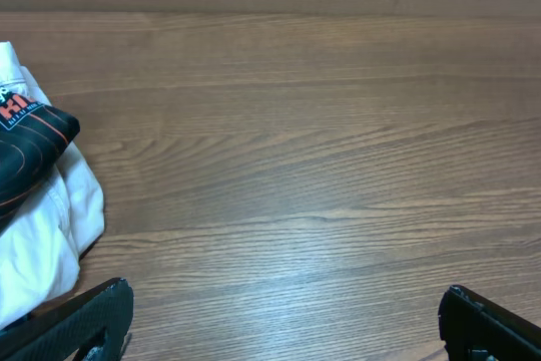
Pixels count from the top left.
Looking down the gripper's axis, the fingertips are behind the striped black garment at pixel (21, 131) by 197 millimeters.
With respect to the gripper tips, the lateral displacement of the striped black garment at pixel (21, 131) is 230 millimeters left.
